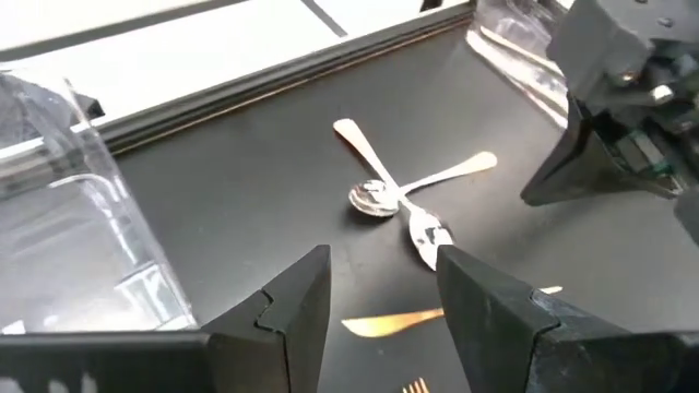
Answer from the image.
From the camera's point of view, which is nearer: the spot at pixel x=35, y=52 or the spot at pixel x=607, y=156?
the spot at pixel x=607, y=156
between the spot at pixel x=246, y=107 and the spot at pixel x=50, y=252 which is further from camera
the spot at pixel x=246, y=107
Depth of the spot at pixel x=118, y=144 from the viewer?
12.8 inches
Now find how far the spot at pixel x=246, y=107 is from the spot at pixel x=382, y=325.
10.5 inches
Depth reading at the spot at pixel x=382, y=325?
11.8 inches
